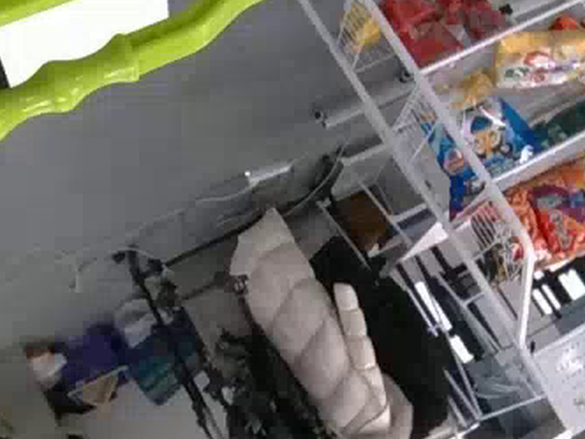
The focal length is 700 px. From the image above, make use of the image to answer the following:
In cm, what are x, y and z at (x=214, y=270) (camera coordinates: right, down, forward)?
(-42.2, 27.6, 368.8)

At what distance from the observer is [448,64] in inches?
59.06

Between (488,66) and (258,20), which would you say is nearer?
(488,66)

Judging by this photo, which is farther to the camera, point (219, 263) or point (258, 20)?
point (219, 263)

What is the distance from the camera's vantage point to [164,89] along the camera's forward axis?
2.330m

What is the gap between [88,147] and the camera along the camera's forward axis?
2.371 m

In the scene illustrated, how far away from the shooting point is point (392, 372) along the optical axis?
10.900 ft

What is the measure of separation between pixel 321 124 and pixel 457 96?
64.21 inches

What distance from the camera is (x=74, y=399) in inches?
166.92

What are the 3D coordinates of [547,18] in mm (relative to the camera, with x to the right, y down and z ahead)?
(566, -446, 1613)

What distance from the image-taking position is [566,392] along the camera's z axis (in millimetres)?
1525

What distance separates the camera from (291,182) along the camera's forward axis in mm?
3651

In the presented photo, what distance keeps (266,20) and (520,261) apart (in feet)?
3.970

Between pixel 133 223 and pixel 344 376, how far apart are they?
47.89 inches

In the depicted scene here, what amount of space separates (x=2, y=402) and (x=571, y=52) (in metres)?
3.105

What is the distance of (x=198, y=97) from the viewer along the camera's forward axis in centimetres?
248.2

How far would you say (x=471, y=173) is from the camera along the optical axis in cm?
157.7

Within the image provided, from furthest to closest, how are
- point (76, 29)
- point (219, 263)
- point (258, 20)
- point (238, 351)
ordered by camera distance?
1. point (219, 263)
2. point (238, 351)
3. point (258, 20)
4. point (76, 29)

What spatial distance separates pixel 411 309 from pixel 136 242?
1346 mm

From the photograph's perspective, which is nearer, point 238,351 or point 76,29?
point 76,29

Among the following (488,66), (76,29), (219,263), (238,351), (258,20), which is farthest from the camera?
(219,263)

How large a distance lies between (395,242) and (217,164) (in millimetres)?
1375

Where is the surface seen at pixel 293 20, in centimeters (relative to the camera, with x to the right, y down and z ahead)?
(-0.1, -66.7, 238.8)
